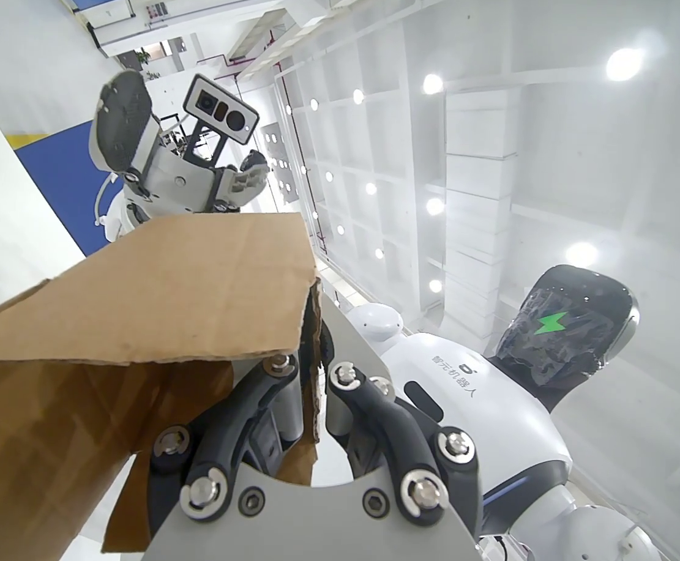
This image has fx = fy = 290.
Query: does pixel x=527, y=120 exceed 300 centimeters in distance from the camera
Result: yes
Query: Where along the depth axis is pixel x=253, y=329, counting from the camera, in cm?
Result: Pixel x=253, y=329 lies at roughly 7.4 centimeters from the camera.
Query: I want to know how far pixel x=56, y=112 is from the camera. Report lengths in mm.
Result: From the viewpoint of this photo, pixel x=56, y=112 is 2429 millimeters away.
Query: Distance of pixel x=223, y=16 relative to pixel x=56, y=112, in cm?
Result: Pixel x=223, y=16 lies at a distance from pixel x=56, y=112 of about 438.4 centimeters.
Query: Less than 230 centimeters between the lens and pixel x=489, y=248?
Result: no
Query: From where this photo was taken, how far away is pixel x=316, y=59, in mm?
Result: The camera is separated from pixel x=316, y=59 by 6442 millimeters.
